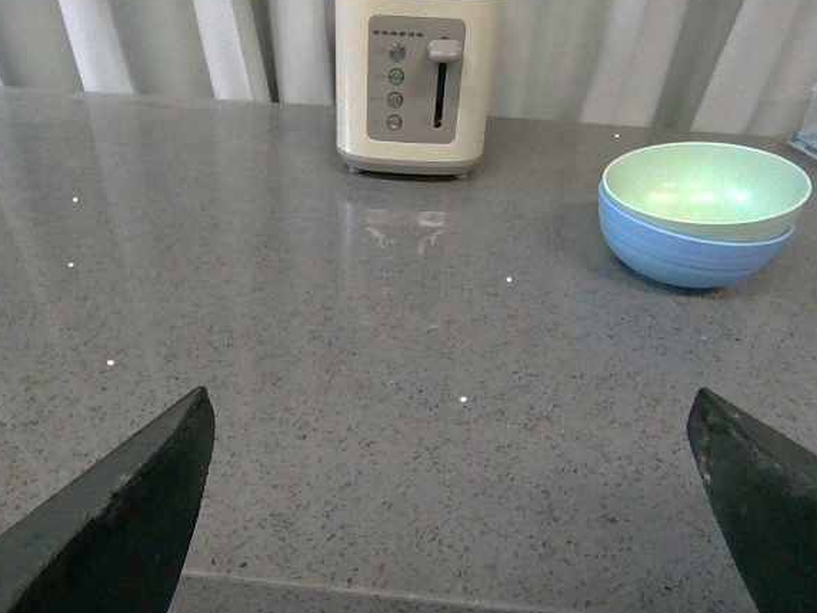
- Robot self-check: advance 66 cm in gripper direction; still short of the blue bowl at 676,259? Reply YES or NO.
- NO
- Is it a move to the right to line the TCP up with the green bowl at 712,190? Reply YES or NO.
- YES
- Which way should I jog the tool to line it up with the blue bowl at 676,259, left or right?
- right
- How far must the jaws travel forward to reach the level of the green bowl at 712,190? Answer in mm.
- 358 mm
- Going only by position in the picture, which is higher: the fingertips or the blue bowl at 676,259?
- the blue bowl at 676,259
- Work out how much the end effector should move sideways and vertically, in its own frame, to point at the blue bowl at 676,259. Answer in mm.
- right 184 mm; down 106 mm
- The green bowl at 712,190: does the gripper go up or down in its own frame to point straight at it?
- down
